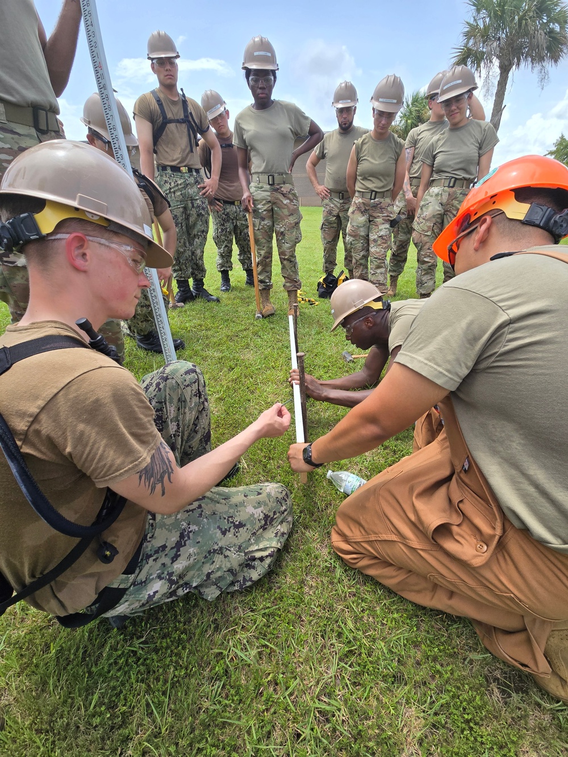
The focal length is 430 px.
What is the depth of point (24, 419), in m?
0.714
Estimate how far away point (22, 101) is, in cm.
127.8
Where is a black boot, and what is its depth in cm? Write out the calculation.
Position in the image: (155, 342)
Edges: (136, 341), (185, 345)
Size in the image = sqrt((185 - 136)**2 + (345 - 341)**2) = 49 px
Actual size ~ 25.0 cm
Depth = focal length * actual size / size in the image = 430 * 25.0 / 49 = 219.4 cm
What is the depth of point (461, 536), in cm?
96.7
